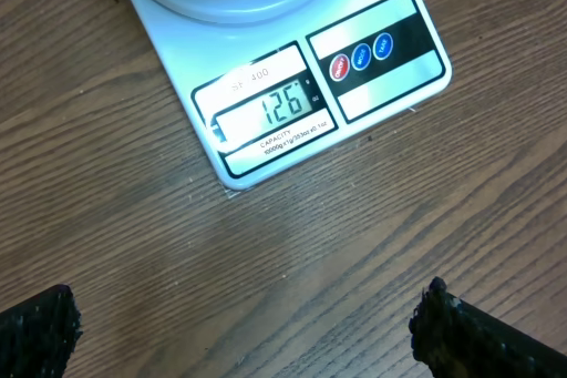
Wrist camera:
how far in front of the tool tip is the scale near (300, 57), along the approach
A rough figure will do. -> Approximately 14 centimetres.
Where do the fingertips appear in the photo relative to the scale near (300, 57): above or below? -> In the photo, the fingertips are below the scale near (300, 57).
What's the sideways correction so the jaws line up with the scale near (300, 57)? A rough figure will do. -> Maybe 3 centimetres to the right.
